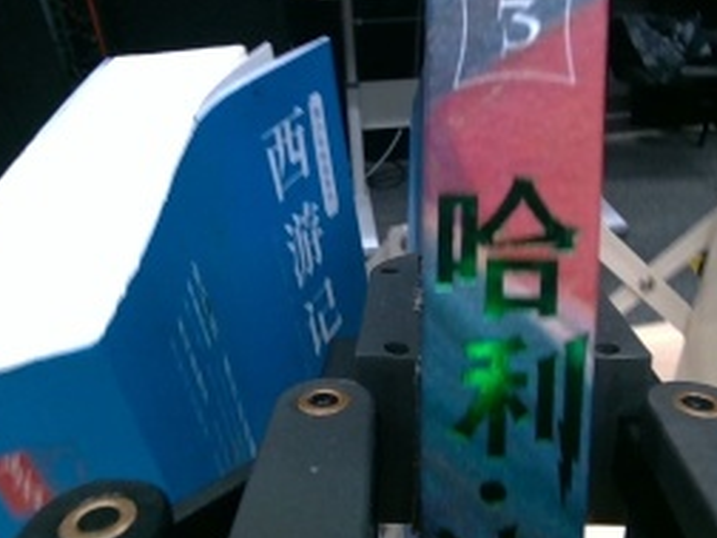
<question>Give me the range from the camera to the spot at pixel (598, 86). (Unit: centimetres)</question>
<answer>I'd estimate 6.1 centimetres.</answer>
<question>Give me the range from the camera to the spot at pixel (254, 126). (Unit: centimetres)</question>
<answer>I'd estimate 18.3 centimetres.</answer>
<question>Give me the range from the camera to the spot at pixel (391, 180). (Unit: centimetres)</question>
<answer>I'd estimate 212.4 centimetres.</answer>
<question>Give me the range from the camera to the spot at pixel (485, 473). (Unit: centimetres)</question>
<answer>I'd estimate 6.7 centimetres.</answer>
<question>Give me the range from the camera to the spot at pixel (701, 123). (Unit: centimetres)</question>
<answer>I'd estimate 229.6 centimetres.</answer>
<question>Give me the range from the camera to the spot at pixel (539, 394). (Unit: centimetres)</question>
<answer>I'd estimate 6.5 centimetres.</answer>
